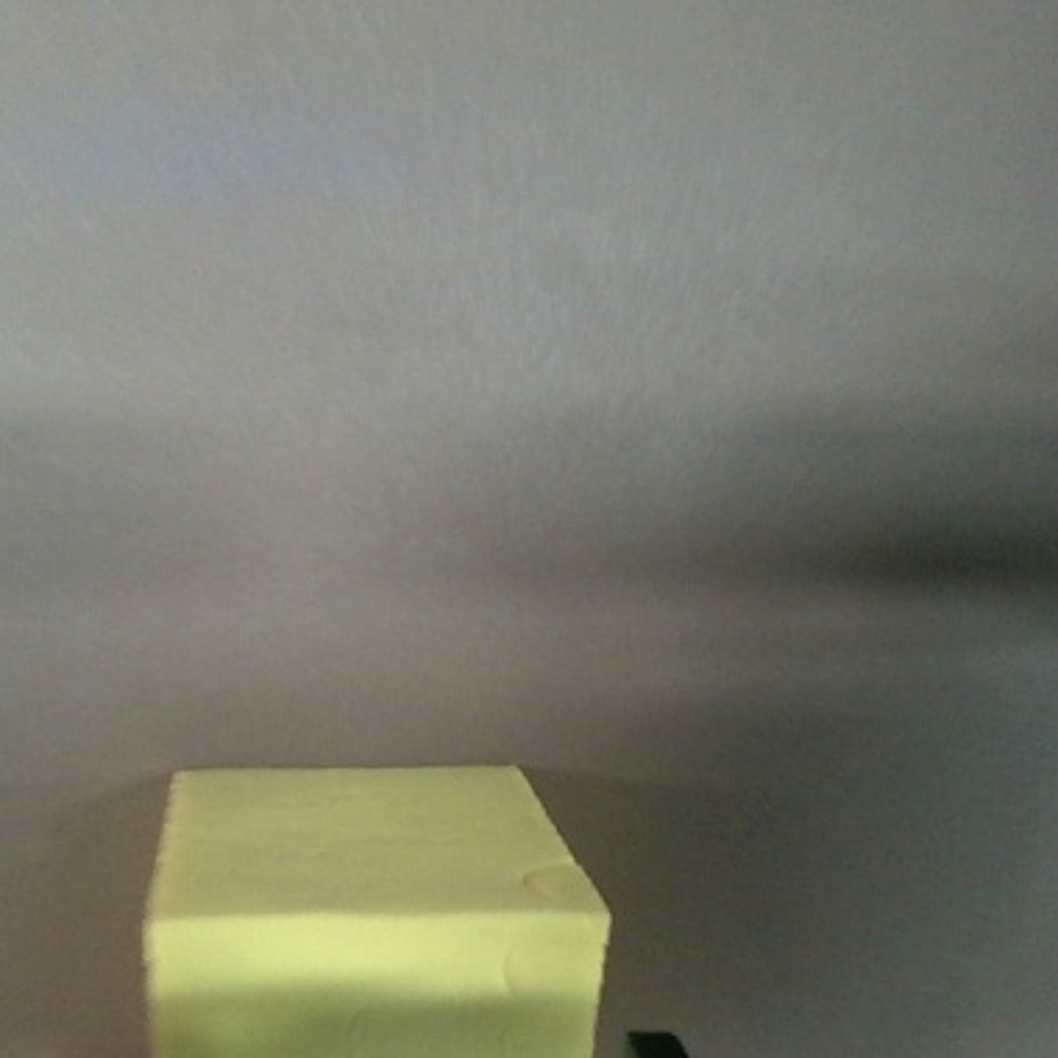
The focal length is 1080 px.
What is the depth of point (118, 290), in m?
0.172
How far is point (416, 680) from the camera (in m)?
0.193
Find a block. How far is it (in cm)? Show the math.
Position in the image: (380, 939)
Edges: (150, 1028), (593, 1020)
Size in pixels = √((593 - 150)² + (1028 - 1020)²) = 443 px
Real size ≈ 5.7 cm
Distance from the camera = focal length × real size / size in pixels = 1080 × 5.7 / 443 = 13.9 cm
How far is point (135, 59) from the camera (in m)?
0.163
